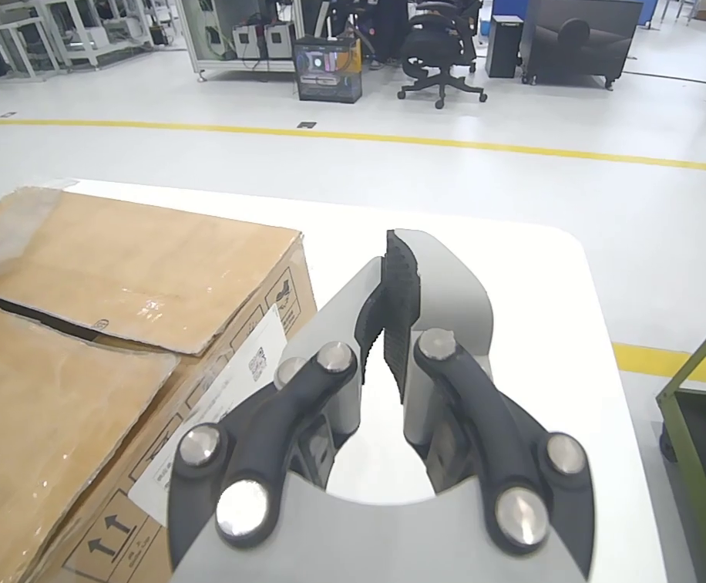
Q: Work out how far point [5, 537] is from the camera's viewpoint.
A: Approx. 14.9cm
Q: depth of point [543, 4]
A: Approx. 247.2cm
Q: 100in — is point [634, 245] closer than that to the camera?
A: Yes
